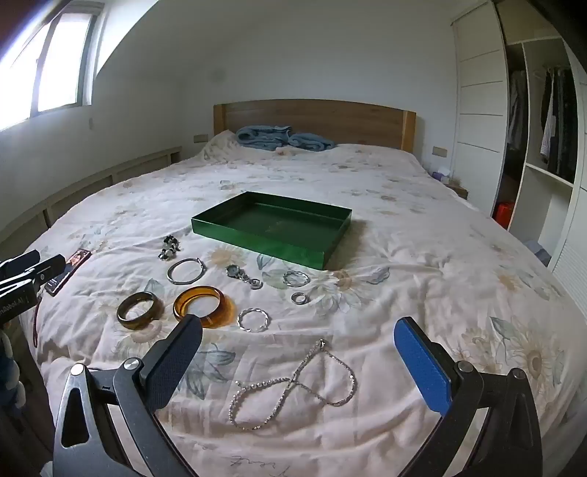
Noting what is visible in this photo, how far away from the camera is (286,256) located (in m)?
0.38

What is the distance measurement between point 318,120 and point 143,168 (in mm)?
1564

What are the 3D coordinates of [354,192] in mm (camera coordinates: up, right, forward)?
(198, 191, 744)

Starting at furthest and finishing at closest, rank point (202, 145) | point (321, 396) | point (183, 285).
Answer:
point (202, 145) → point (183, 285) → point (321, 396)

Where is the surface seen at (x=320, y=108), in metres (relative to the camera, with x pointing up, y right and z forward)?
(1.206, 0.187, 1.646)

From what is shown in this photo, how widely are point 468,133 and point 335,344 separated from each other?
2205 mm

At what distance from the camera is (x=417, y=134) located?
66.60 inches

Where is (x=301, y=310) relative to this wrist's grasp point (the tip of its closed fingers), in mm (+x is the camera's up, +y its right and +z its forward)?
(-41, 2, 154)

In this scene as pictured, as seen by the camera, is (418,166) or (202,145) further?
(202,145)

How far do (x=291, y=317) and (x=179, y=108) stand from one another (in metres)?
2.46

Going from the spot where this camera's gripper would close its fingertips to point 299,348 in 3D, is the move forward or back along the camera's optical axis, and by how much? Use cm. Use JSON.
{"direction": "forward", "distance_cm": 10.6}

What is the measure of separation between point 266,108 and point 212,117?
553mm

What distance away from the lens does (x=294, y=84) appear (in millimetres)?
1611

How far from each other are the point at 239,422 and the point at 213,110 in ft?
7.66

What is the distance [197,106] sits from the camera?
1.76m

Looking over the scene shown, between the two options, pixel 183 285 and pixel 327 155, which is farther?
pixel 327 155

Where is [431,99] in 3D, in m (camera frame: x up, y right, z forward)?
(1.391, 1.223, 1.471)

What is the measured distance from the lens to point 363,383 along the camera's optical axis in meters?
0.20

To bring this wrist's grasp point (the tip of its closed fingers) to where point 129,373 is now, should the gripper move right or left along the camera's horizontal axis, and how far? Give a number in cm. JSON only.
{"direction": "left", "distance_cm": 5.9}

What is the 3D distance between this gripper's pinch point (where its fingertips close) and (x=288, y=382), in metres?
0.12

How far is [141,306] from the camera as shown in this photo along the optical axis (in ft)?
0.89

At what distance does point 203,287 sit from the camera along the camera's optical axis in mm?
304

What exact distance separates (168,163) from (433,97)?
262.1 cm

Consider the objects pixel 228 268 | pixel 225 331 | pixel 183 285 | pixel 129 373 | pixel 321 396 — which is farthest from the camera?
pixel 228 268

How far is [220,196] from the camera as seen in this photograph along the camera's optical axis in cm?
67.6

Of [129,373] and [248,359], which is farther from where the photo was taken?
[248,359]

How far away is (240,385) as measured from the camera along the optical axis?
195mm
